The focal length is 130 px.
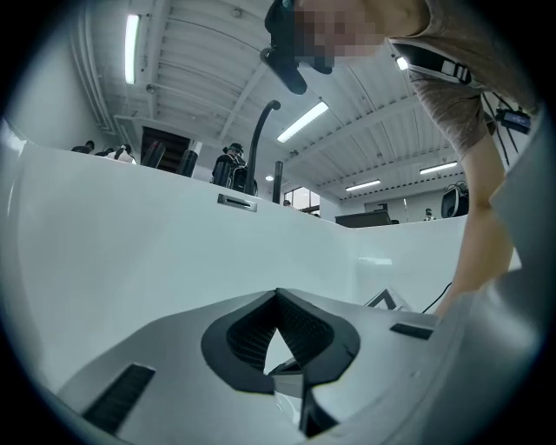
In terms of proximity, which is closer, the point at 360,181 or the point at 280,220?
the point at 280,220

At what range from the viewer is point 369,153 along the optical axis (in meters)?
2.800

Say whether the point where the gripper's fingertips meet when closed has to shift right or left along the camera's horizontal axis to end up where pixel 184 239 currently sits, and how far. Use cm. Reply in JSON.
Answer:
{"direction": "left", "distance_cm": 21.2}

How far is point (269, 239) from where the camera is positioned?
0.384 m

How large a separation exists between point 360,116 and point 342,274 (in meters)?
2.925

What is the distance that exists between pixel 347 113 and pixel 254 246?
2973mm

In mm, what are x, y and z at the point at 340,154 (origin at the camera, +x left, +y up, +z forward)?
(-1660, 1825, 3082)

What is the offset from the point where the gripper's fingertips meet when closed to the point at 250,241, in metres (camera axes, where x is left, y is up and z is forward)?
(0.081, 0.003, 0.237)

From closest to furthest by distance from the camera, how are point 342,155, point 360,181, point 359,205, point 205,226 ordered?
point 205,226
point 342,155
point 360,181
point 359,205

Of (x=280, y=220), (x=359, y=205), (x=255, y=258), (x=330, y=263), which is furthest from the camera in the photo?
(x=359, y=205)

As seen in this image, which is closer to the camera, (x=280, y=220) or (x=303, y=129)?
(x=280, y=220)

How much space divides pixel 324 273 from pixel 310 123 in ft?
9.591

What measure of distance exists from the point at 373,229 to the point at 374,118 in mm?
2538

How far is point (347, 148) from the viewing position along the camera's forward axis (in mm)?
2809

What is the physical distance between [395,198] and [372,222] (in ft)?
17.244

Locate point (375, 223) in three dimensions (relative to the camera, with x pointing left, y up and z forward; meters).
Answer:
(-0.810, -0.011, 0.941)

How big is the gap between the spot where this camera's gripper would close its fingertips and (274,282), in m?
0.296

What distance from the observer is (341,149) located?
9.591 feet

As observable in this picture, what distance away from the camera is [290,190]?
6.204 meters

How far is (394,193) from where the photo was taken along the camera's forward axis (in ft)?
13.774

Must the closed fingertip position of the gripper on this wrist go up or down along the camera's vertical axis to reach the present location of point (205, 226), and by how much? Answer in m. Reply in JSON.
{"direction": "up", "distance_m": 0.044}

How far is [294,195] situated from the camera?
625.1 cm

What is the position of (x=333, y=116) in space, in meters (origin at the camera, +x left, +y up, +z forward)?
(-1.078, 2.064, 2.040)

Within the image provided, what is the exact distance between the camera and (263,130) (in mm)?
2591

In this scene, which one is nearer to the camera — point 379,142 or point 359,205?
point 379,142

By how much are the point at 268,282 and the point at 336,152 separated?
145.85 inches

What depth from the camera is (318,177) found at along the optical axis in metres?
4.441
